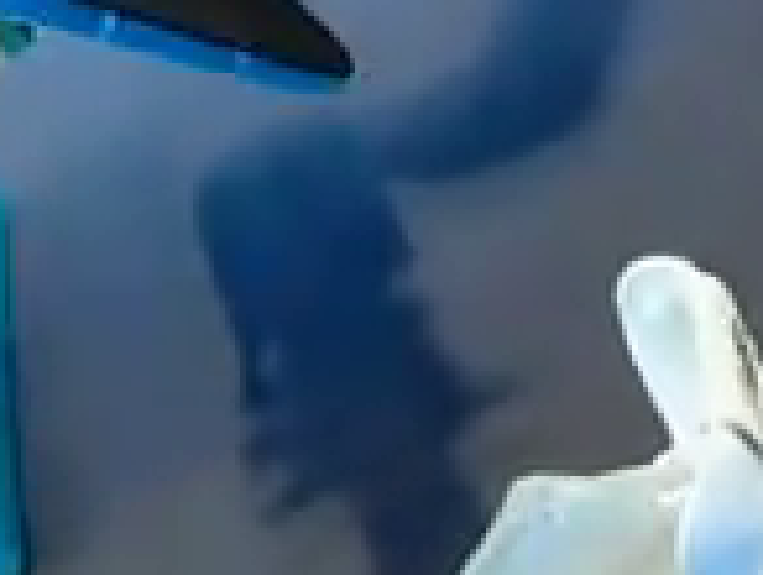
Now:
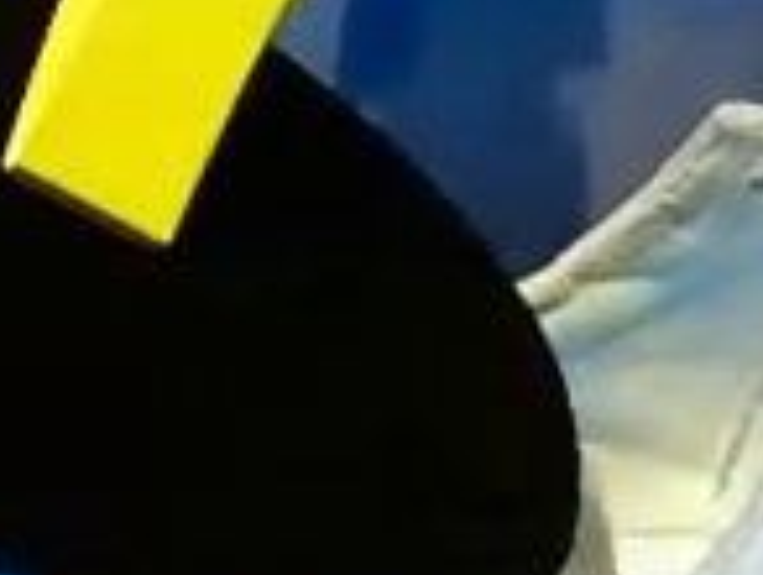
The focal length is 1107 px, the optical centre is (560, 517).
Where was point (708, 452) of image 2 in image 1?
out of view
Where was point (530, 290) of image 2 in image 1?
out of view
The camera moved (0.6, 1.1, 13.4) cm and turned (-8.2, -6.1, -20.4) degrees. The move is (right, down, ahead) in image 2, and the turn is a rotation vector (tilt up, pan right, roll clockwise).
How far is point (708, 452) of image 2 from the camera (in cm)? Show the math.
In image 1: out of view, so can't triangulate
Depth by eye ≈ 19.1 cm
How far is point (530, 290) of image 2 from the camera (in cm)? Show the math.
In image 1: out of view, so can't triangulate
Depth by eye ≈ 17.3 cm
